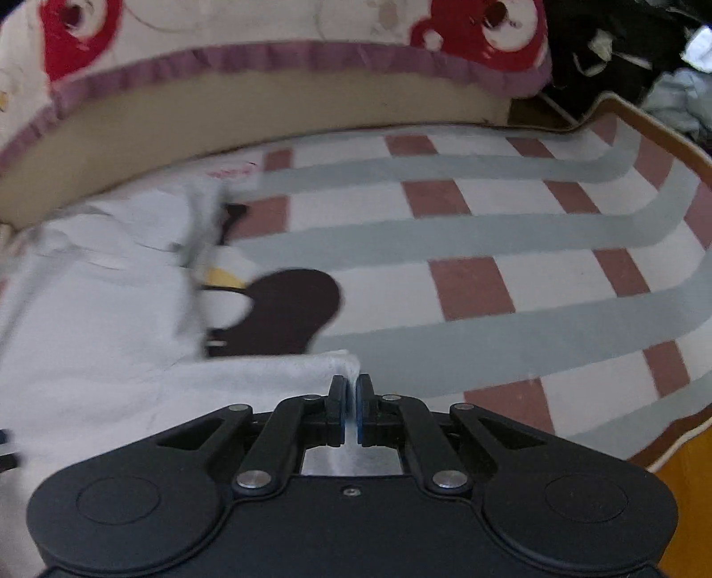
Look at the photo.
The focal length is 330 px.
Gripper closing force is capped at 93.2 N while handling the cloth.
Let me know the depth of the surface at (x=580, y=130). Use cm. 40.8
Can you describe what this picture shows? A black gripper pinches a piece of white cloth above a checked mat with a dark printed shape on it, with a frilled, red-patterned cover behind.
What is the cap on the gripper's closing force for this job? The closing force is capped at 93.2 N.
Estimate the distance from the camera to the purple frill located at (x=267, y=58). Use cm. 34.4
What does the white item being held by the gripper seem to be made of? Soft fabric
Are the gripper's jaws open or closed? The jaws are closed together, pinching the edge of the white cloth.
